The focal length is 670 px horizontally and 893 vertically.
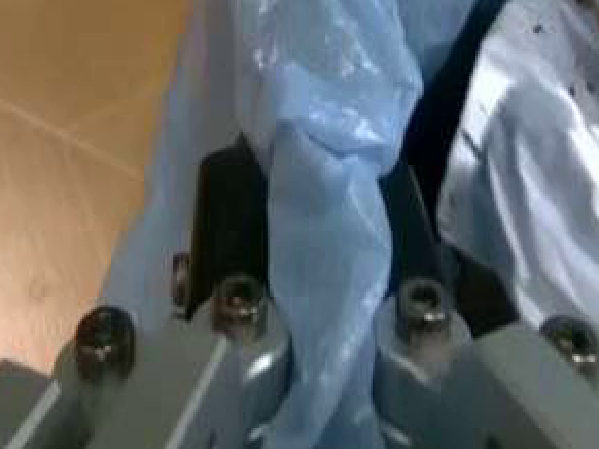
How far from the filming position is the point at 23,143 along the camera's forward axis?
0.72 m

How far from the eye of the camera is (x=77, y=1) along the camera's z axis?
2.538 feet

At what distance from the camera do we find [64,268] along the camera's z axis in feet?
2.35

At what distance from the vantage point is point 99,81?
2.511ft

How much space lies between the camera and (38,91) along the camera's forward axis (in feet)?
2.41

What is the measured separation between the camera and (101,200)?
2.435 feet

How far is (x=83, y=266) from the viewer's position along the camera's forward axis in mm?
722
